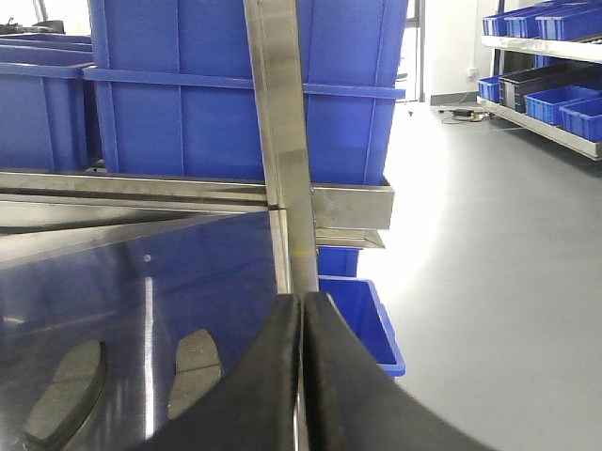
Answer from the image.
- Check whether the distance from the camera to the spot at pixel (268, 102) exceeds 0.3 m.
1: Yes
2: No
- 1: Yes
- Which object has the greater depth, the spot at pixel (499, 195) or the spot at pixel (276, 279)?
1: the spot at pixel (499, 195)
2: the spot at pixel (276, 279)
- 1: the spot at pixel (499, 195)
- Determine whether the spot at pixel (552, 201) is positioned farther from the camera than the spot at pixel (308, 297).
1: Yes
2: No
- 1: Yes
